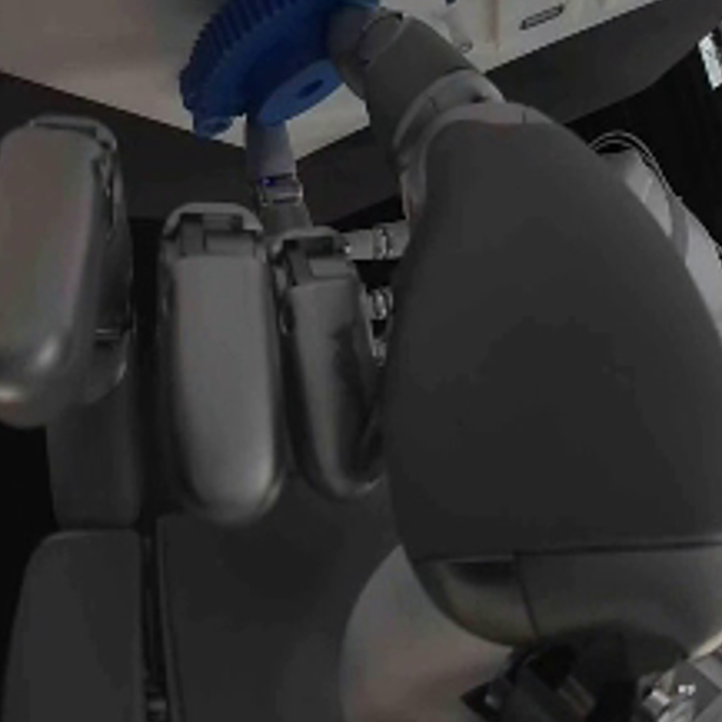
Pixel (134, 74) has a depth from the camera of 0.135 metres.
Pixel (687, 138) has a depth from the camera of 1.165 metres.
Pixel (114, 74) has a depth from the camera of 0.130 metres.
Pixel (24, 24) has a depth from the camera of 0.089 metres.
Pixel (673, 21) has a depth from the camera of 0.279 metres.
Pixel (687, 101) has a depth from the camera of 1.145 metres.
